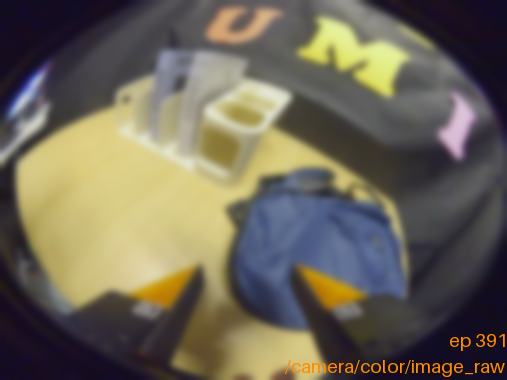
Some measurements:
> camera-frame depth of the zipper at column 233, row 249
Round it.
25 centimeters
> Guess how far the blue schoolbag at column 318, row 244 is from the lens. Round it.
29 centimeters
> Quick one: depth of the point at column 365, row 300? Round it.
6 centimeters
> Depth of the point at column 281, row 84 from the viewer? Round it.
55 centimeters
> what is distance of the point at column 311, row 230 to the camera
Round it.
31 centimeters
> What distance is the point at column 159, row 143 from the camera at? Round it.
36 centimeters
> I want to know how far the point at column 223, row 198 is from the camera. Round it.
34 centimeters
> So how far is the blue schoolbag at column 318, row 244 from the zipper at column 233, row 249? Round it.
15 centimeters
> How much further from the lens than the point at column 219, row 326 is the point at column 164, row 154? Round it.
20 centimeters
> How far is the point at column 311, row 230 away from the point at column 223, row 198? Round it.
18 centimeters
